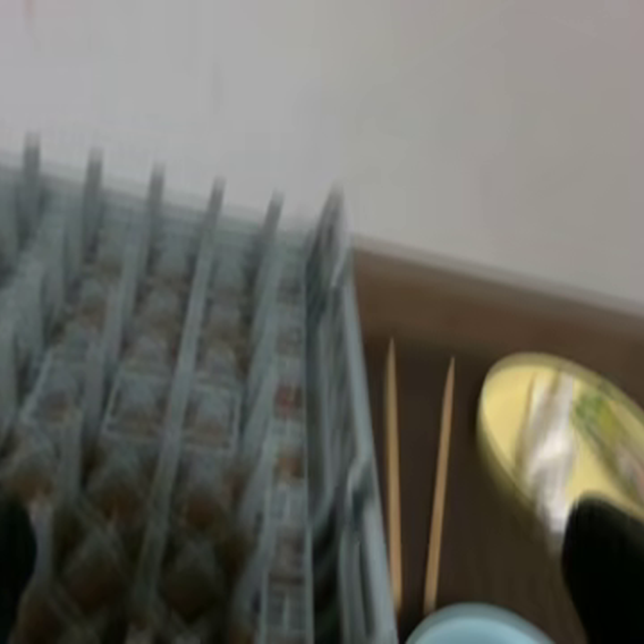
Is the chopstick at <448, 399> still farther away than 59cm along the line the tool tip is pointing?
nope
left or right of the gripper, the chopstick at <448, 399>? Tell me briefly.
The chopstick at <448, 399> lies to the gripper's right.
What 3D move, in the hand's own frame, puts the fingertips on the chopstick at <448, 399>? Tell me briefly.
Move 14.0cm to the right, 21.8cm down and 36.6cm forward.
